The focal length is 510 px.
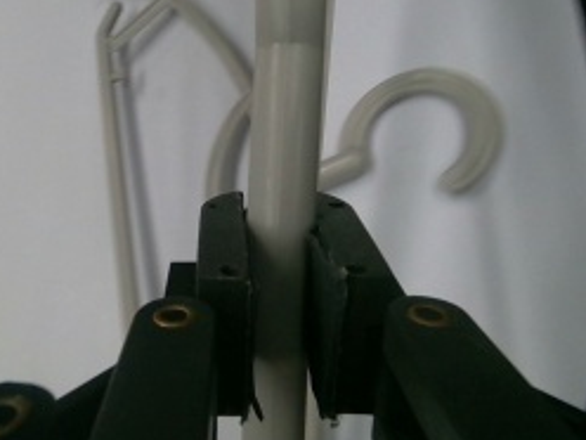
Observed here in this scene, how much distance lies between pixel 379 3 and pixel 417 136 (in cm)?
7.3

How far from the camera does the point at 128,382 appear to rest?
0.192 ft

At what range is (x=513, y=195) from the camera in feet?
0.684

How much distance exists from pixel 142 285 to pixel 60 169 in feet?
0.369

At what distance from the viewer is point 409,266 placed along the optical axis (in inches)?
8.56

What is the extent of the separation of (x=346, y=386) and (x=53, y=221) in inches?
11.09

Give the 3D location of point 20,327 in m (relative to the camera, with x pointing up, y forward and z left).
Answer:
(-0.067, 0.301, 0.170)

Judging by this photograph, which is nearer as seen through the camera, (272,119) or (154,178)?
(272,119)

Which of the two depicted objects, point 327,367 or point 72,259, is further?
point 72,259

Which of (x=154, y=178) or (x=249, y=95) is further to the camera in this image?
(x=154, y=178)

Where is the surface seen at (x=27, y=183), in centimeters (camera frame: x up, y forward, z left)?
(2.5, 33.2, 18.3)

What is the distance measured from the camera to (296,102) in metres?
0.092

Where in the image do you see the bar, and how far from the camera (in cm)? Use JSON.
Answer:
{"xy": [284, 136], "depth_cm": 9.2}

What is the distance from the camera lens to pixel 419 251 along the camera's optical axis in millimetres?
217

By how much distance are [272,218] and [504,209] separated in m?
0.142

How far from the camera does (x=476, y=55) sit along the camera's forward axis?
0.747 feet

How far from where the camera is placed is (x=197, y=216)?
0.267 meters

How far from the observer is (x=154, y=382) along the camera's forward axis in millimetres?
59
